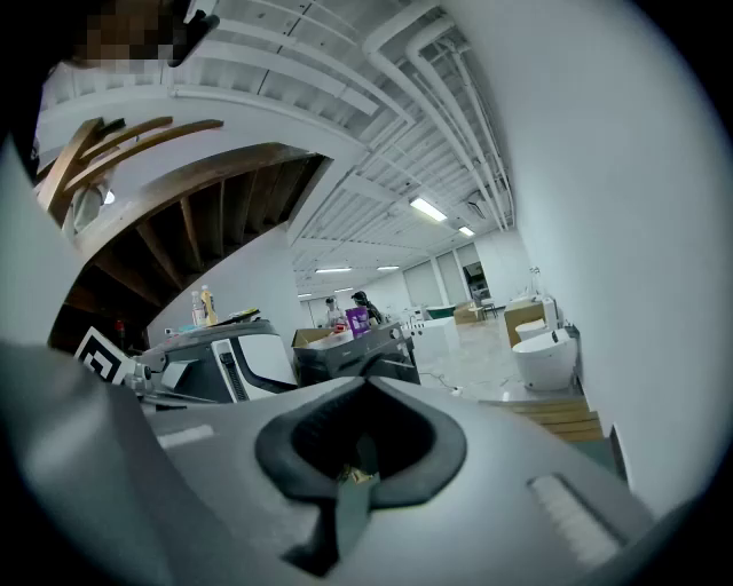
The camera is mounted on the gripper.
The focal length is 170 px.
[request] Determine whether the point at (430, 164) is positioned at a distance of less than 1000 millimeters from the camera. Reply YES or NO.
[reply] NO.
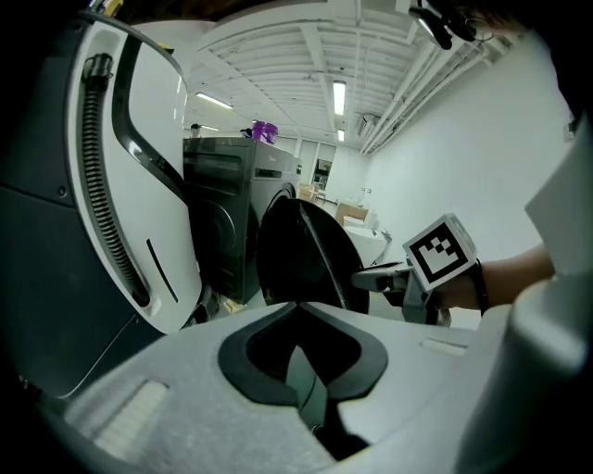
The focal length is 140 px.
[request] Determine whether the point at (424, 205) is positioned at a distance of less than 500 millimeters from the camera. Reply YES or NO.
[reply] NO.
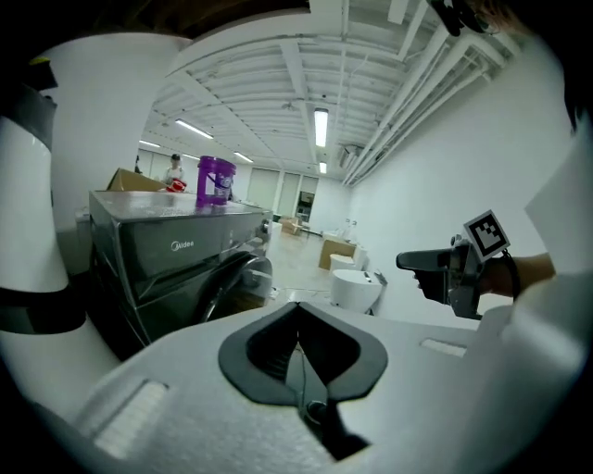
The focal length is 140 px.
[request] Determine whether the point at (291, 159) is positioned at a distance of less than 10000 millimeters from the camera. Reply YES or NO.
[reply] YES.
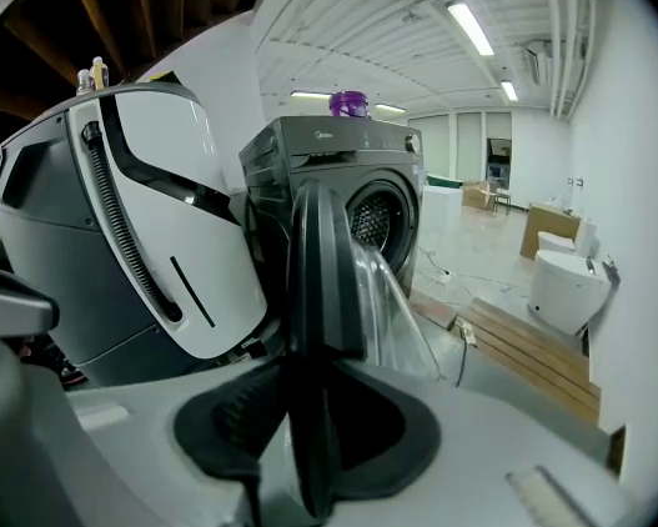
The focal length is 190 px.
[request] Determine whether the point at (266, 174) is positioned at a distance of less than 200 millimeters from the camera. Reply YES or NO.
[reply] NO.
